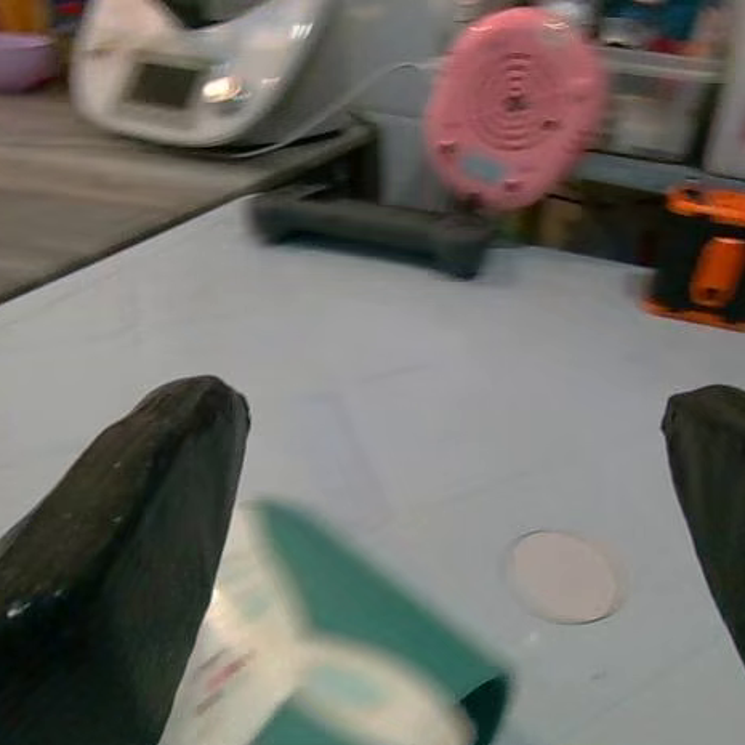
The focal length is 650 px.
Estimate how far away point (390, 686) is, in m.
0.138
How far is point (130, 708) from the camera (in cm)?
6.5
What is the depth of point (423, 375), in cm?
39.3
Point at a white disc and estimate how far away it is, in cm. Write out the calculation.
Pixel: (561, 572)
Edge pixels: (508, 577), (616, 577)
Size in the image = 616 - 508 = 108 px
True size ≈ 4.6 cm
Depth = focal length * true size / size in the image = 650 * 4.6 / 108 = 27.7 cm
